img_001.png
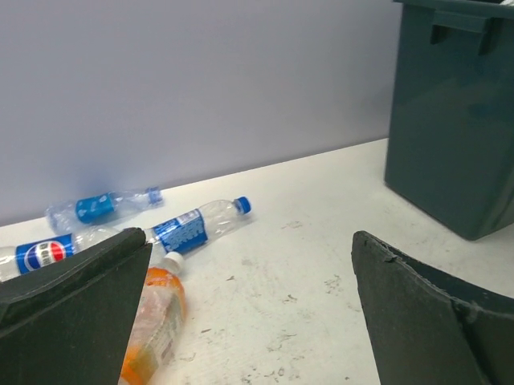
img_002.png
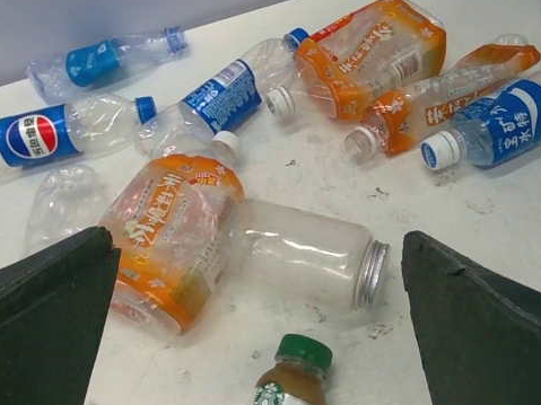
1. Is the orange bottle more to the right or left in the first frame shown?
Left
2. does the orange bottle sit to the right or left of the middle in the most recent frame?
Right
